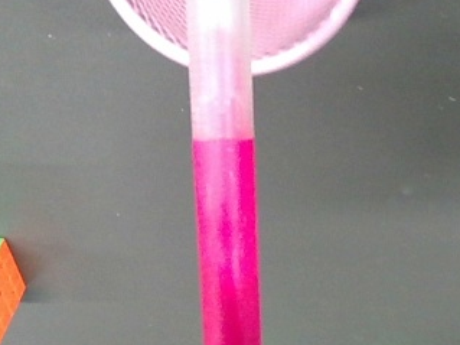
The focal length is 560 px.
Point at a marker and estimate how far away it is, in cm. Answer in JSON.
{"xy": [227, 269], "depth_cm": 13.7}
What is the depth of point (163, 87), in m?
0.32
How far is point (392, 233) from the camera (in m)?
0.40
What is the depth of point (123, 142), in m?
0.35
